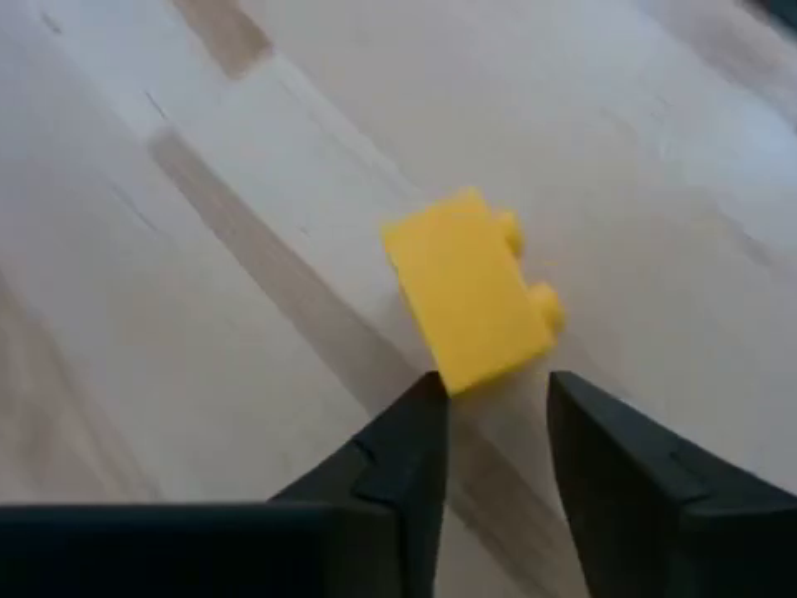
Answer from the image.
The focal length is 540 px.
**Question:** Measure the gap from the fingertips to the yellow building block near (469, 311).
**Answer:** Close to 28 millimeters.

